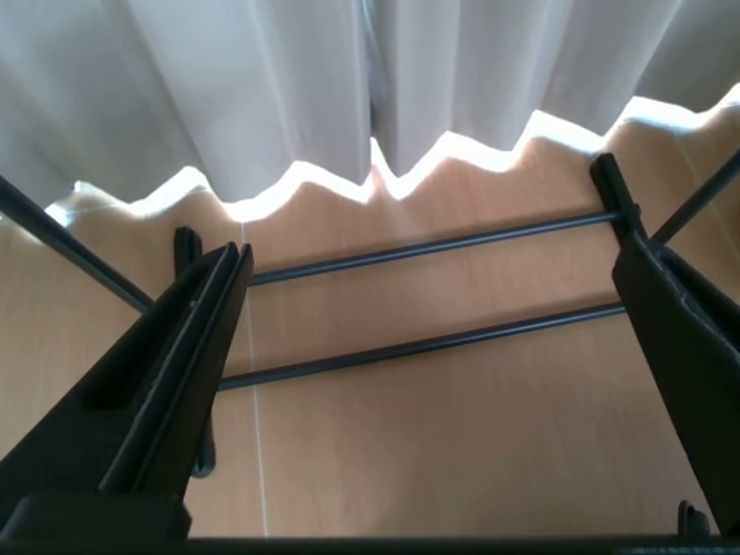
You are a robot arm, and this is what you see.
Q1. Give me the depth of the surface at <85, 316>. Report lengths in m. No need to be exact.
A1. ~0.87 metres

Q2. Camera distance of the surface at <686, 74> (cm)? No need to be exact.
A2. ~84 centimetres

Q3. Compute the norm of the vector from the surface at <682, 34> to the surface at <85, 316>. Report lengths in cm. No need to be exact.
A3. ~108 centimetres

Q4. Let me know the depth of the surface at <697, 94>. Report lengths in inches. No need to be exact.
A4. ~35 inches

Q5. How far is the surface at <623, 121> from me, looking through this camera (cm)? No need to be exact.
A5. ~96 centimetres

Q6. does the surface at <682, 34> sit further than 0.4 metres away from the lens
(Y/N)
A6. Y

